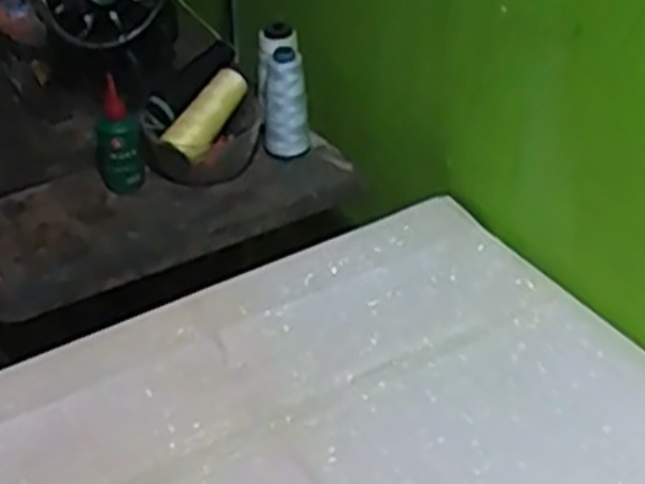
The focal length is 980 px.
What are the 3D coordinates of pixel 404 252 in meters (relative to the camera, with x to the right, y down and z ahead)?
(0.074, 0.009, 0.893)

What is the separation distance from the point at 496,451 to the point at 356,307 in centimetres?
17.6

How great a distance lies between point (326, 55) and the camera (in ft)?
3.58

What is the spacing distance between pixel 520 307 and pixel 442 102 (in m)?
0.22

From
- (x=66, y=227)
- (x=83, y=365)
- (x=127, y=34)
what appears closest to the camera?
(x=83, y=365)

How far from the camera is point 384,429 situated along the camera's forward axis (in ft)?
2.40

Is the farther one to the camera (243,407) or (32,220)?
(32,220)

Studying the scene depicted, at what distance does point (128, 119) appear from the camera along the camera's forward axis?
3.178ft

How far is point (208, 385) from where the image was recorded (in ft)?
2.54

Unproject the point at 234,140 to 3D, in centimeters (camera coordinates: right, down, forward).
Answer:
(-9.2, -10.7, 102.8)

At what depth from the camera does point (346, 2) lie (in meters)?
1.06

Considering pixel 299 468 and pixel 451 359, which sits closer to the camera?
pixel 299 468

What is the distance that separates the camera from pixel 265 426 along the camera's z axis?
2.455 feet

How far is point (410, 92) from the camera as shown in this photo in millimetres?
987

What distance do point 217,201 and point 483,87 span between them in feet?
0.94

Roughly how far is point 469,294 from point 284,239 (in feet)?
0.67

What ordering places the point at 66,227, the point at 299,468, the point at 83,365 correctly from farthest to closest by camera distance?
1. the point at 66,227
2. the point at 83,365
3. the point at 299,468

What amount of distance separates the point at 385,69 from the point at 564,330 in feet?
1.14

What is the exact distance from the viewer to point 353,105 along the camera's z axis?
107.0cm

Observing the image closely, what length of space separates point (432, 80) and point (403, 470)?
40.4 centimetres

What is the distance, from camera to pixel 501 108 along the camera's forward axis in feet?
2.89

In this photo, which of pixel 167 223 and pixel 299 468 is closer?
pixel 299 468

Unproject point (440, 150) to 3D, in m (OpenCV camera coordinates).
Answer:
(0.115, -0.089, 0.973)
